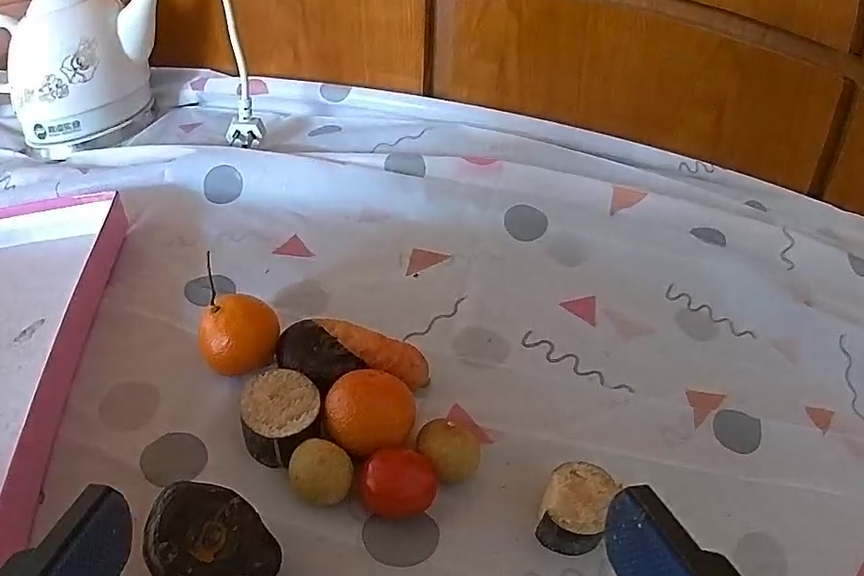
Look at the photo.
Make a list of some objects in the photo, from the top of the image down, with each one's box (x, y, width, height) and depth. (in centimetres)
1. kettle base: [24, 102, 132, 59], 52.4 cm
2. orange fruit: [198, 293, 83, 83], 26.5 cm
3. cut eggplant piece: [276, 319, 91, 75], 26.9 cm
4. orange carrot: [316, 319, 113, 73], 26.6 cm
5. orange fruit: [323, 368, 93, 89], 23.4 cm
6. cut eggplant piece: [239, 368, 82, 100], 23.6 cm
7. small green-yellow fruit: [415, 418, 67, 66], 23.0 cm
8. small green-yellow fruit: [287, 439, 66, 67], 21.9 cm
9. red tomato: [359, 448, 80, 71], 21.7 cm
10. cut eggplant piece: [535, 461, 84, 94], 20.8 cm

